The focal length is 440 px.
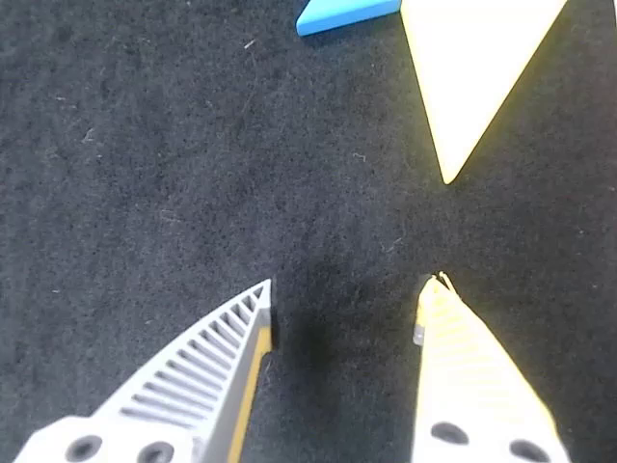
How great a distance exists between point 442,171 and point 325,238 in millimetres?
42

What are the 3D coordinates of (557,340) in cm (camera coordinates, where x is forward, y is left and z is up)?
(12.9, -7.6, -3.4)

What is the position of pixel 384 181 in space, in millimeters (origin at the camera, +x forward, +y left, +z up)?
(138, -27, 14)

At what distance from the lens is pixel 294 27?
0.15 meters

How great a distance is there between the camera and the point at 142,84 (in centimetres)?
14.9

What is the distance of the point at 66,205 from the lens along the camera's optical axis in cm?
14.7

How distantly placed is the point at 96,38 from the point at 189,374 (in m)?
0.12

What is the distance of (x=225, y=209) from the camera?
0.14 meters

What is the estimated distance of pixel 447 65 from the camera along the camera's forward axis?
134mm

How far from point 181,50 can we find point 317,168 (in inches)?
2.43

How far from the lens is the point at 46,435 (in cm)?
7.0

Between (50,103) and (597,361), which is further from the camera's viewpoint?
(50,103)

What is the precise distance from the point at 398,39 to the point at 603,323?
0.349ft

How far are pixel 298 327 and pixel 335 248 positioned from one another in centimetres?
2.7

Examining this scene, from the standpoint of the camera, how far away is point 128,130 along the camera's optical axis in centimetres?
14.8

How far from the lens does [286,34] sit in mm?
146

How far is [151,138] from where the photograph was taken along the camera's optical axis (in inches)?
5.77

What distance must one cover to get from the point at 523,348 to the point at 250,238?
0.09 metres

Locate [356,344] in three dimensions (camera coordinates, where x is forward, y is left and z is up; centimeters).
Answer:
(13.4, -1.8, -3.6)
